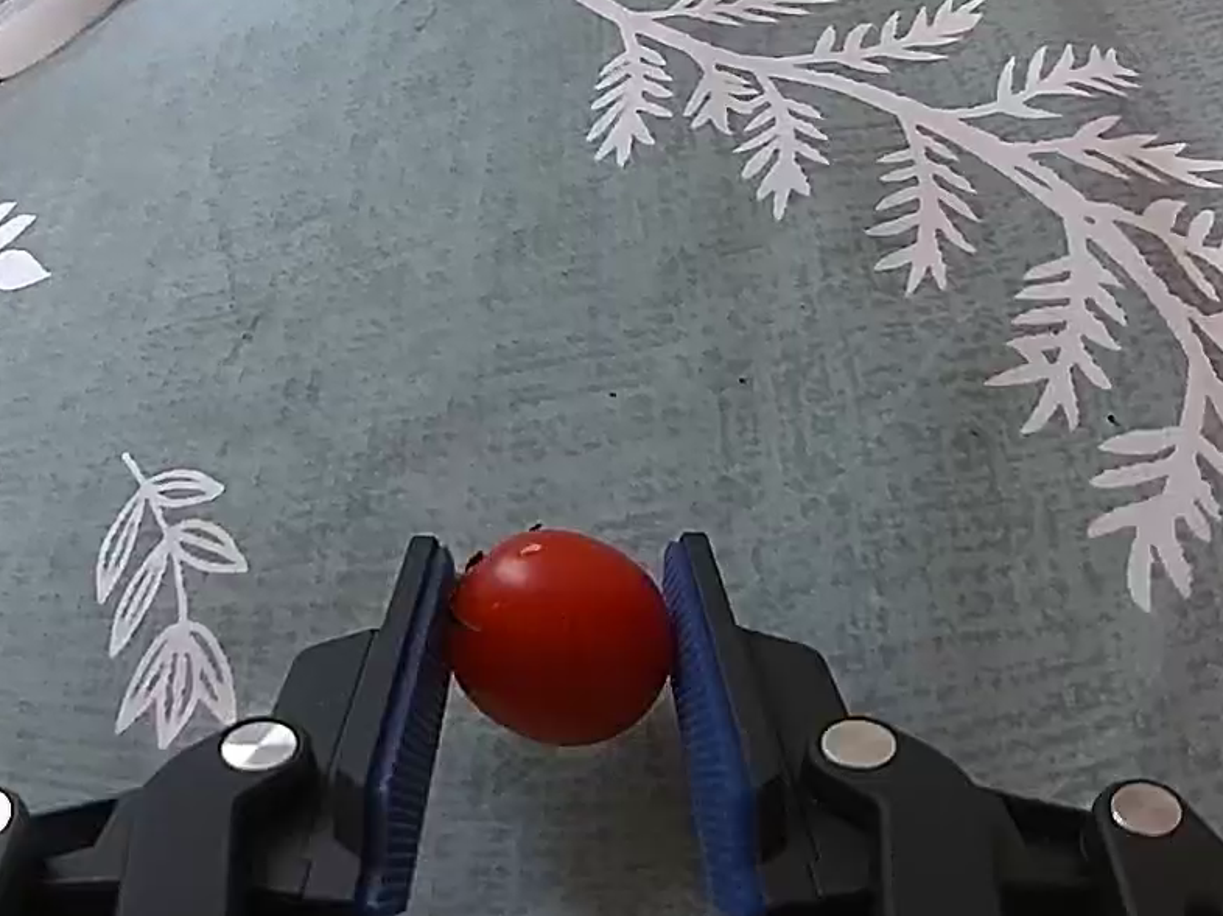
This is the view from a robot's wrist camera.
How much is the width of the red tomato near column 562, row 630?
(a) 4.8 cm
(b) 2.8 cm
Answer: (b) 2.8 cm
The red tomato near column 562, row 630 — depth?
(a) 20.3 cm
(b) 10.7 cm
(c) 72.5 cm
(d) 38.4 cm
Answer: (b) 10.7 cm
